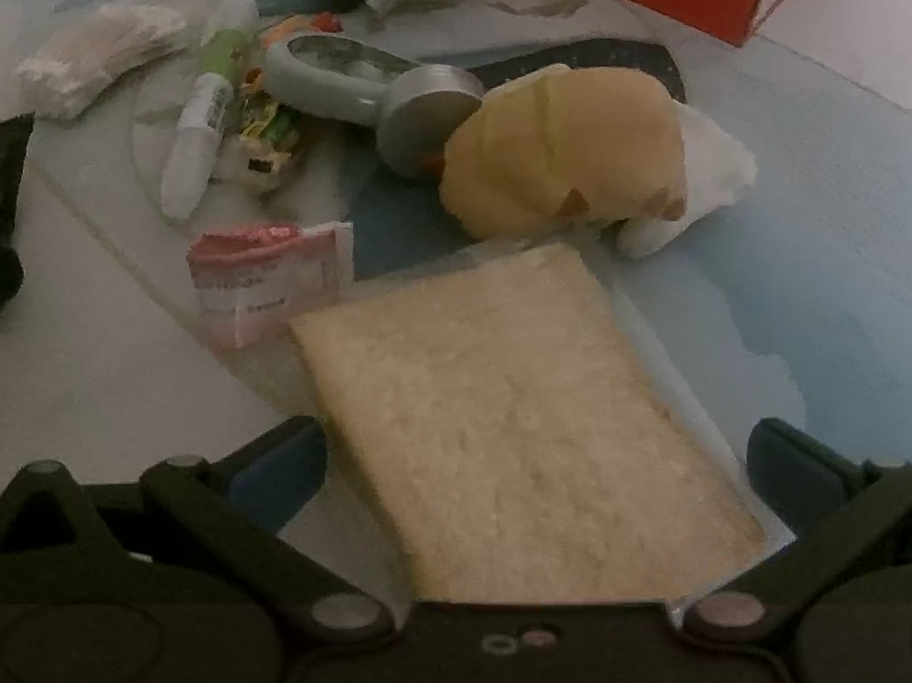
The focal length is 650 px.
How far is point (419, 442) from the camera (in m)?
0.126
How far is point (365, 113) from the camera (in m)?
0.208
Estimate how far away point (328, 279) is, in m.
0.177
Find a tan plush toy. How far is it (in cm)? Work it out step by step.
Location: (561, 146)
Endpoints: (445, 164), (681, 134)
Span in the image = sqrt((681 - 445)^2 + (164 - 134)^2) = 238 px
True span: about 6.7 cm
Depth = focal length * true span / span in the image = 650 * 6.7 / 238 = 18.3 cm
